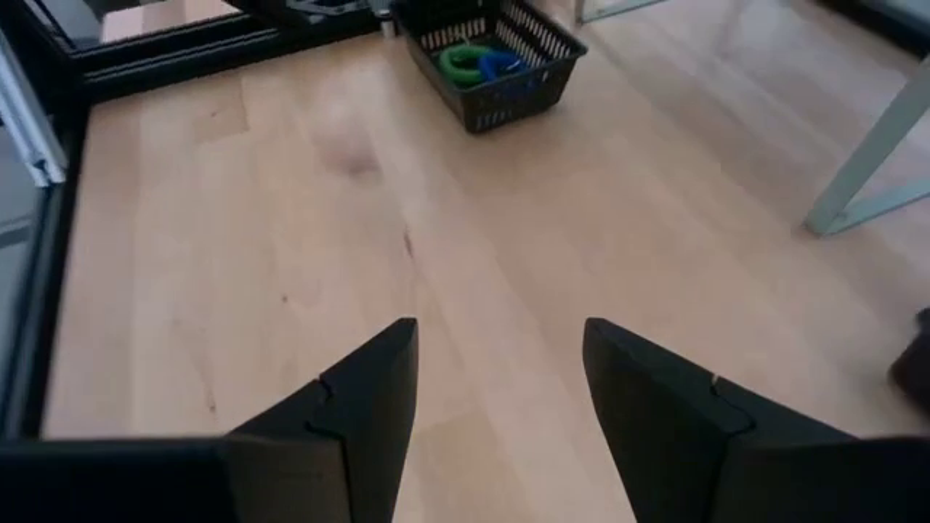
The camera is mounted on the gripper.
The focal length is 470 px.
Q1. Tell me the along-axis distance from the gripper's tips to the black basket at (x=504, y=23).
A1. About 0.399 m

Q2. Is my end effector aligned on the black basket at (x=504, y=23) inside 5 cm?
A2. No

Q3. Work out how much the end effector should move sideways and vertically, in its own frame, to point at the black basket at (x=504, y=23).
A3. 0.028 m to the right; 0.107 m up

